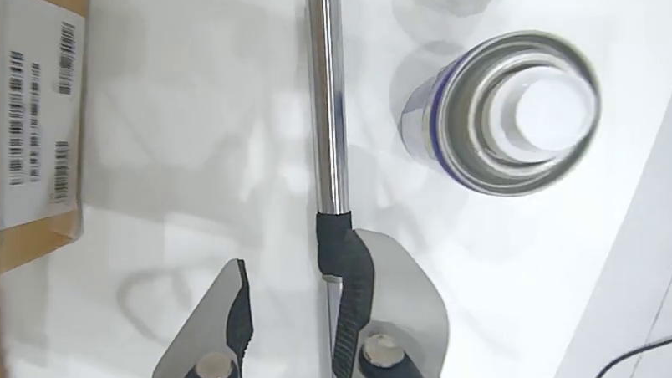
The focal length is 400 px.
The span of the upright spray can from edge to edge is 45 mm.
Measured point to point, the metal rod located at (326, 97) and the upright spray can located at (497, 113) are 112 mm apart.
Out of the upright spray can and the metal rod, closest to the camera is the upright spray can.
